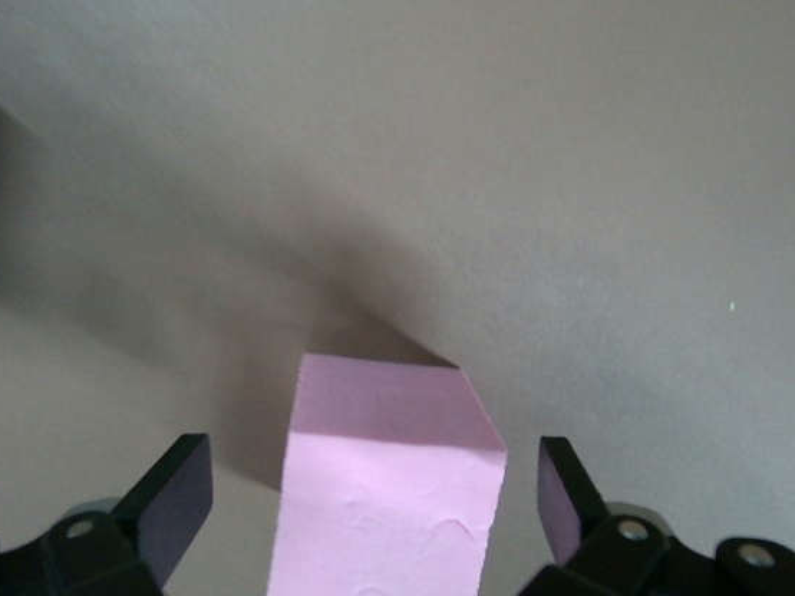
> Tell the distance of the fingers tips to the pink block.
1.5 centimeters
